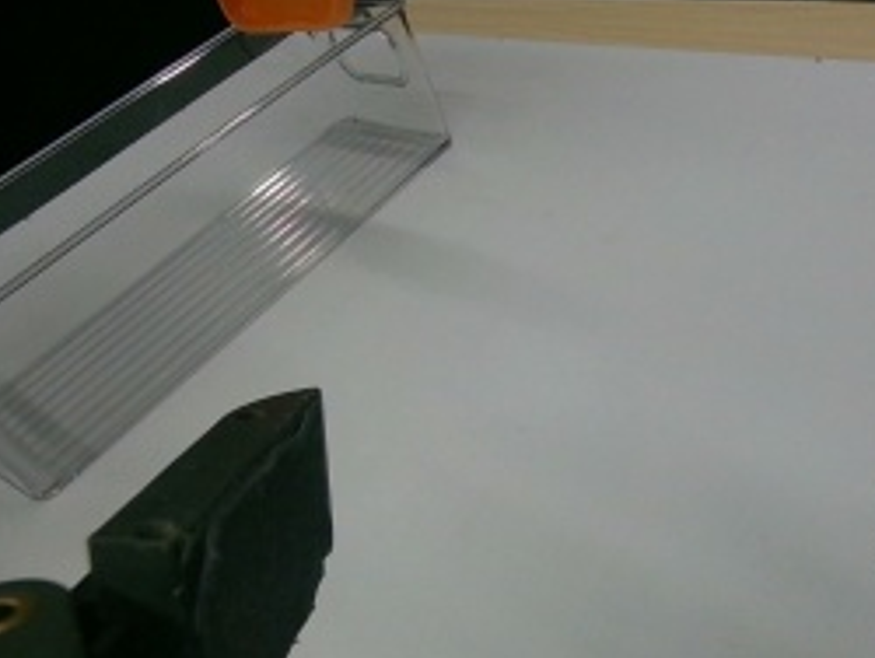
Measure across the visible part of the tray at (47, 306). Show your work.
True span ≈ 11.8 cm
Opposite edges: (83, 128), (222, 342)
Apparent span = sqrt((222 - 83)^2 + (342 - 128)^2) = 255 px
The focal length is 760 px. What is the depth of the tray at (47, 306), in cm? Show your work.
Distance from the camera = focal length * true span / apparent span = 760 * 11.8 / 255 = 35.2 cm
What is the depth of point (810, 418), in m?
0.222
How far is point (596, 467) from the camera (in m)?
0.231
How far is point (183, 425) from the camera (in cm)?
29.8
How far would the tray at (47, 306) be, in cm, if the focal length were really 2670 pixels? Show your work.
Distance from the camera = focal length * true span / apparent span = 2670 * 11.8 / 255 = 123.6 cm
